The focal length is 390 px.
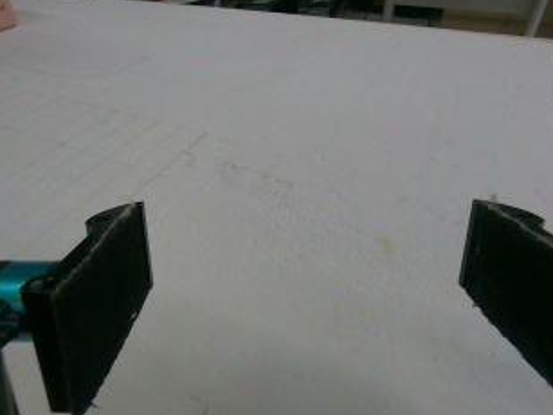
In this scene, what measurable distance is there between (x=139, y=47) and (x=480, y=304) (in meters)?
0.382

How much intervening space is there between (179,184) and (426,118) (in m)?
0.161

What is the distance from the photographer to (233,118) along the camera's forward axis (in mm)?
261

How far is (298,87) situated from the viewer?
295mm

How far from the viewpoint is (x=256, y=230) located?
18.0cm

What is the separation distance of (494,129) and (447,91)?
0.054 metres

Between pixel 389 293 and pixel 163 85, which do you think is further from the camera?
pixel 163 85

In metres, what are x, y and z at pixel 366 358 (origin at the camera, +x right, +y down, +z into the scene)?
(0.030, 0.050, 0.132)

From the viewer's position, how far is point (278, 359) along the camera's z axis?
0.432 feet

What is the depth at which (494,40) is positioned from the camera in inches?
14.22

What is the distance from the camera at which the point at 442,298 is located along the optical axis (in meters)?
0.149

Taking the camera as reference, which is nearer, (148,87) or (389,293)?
(389,293)

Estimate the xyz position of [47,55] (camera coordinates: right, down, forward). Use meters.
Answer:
(-0.223, -0.148, 0.372)

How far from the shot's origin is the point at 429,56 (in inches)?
13.10

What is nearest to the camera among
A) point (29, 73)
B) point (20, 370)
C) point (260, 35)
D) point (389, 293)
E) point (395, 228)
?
point (20, 370)

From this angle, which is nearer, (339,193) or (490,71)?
(339,193)

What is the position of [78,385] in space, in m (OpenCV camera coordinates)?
(-0.033, 0.030, 0.065)

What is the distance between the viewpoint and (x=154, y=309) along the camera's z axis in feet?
0.485

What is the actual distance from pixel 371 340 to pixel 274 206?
0.261 ft

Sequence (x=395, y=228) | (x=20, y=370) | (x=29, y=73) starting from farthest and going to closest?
1. (x=29, y=73)
2. (x=395, y=228)
3. (x=20, y=370)

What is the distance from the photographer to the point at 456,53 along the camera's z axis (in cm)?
33.8

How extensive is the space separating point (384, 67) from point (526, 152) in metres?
0.136

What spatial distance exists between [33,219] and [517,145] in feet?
0.870
